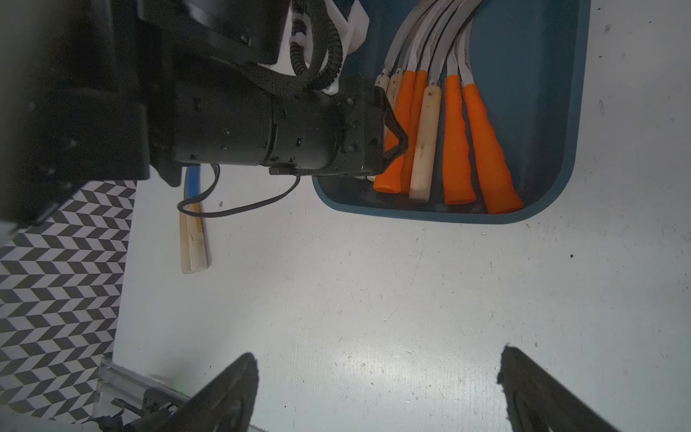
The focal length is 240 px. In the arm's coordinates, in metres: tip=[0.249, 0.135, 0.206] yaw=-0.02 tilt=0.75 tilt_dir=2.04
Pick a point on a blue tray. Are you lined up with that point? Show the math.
Blue tray: at (529, 38)
Spot straight below the gripper: (429, 301)
Offset right in the picture ~ 0.116 m
Offset up in the picture ~ 0.259 m
Picture right, in the arm's axes = (cos(yaw), sin(yaw)) = (cos(-0.02), sin(-0.02)) = (1.000, -0.020)
Picture up, in the arm's axes = (-sin(yaw), cos(yaw)) = (0.020, 1.000)
Move = offset right * picture right + offset up * picture up = 0.116 * (1.000, -0.020) + 0.259 * (0.020, 1.000) = (0.121, 0.257) m
Target = tip + move = (0.249, 0.135) + (0.121, 0.257) = (0.370, 0.392) m
Distance to move = sqrt(0.121**2 + 0.257**2) = 0.284 m
Lined up (within 0.02 m)? 0.284 >= 0.02, so no
